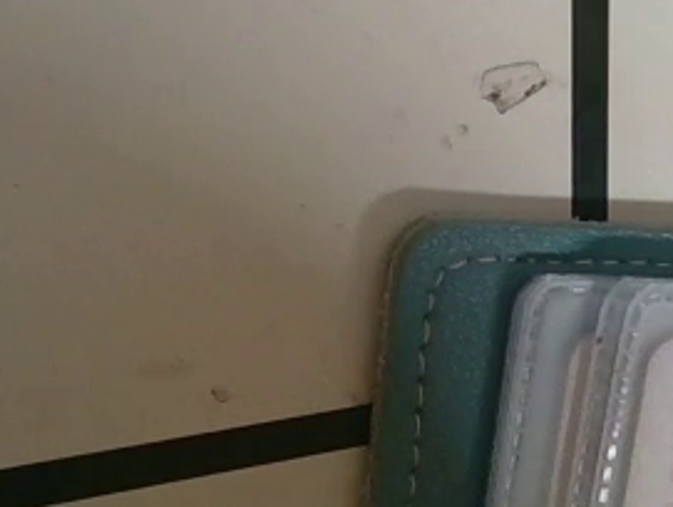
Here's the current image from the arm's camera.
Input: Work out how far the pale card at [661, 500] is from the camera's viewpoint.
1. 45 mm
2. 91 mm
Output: 2
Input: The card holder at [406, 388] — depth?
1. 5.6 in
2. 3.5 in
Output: 2
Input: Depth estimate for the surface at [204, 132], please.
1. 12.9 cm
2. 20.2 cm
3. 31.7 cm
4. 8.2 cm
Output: 4
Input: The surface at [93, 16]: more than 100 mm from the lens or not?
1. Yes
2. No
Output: 2
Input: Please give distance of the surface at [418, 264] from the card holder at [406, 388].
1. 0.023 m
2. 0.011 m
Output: 2
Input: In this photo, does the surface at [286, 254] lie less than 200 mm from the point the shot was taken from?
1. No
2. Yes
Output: 2
